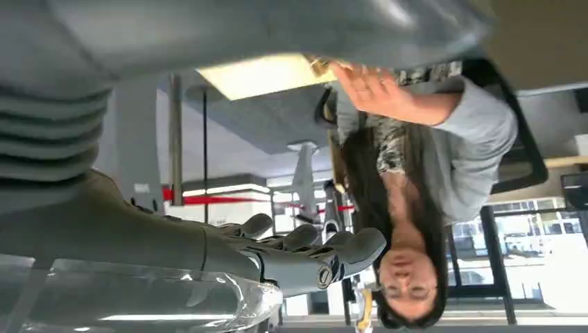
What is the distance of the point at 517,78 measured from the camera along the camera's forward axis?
21.3cm

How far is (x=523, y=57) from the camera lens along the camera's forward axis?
0.219 m

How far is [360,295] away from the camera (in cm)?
179.5
